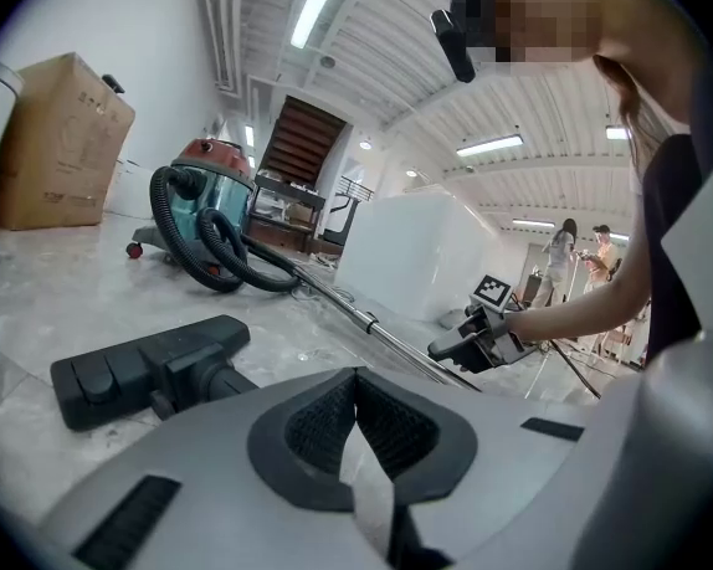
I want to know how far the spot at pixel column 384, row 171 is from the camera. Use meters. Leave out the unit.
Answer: 3.311
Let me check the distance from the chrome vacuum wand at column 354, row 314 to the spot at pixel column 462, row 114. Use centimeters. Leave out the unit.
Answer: 358.2
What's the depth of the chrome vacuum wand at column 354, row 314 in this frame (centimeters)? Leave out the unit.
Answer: 47.2
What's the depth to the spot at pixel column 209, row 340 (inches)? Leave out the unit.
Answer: 6.5
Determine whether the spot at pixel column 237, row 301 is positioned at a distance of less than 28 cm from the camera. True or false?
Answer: false
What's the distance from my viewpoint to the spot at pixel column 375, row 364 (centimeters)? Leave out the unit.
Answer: 34.5
